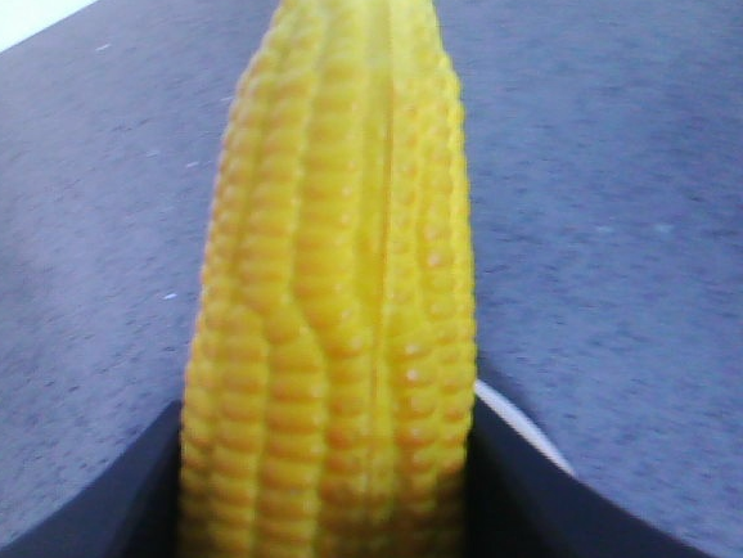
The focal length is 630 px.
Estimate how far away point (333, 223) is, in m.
0.086
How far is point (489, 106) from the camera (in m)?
0.309
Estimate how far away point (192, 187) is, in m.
0.341
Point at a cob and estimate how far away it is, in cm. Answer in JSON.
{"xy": [332, 331], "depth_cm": 8.5}
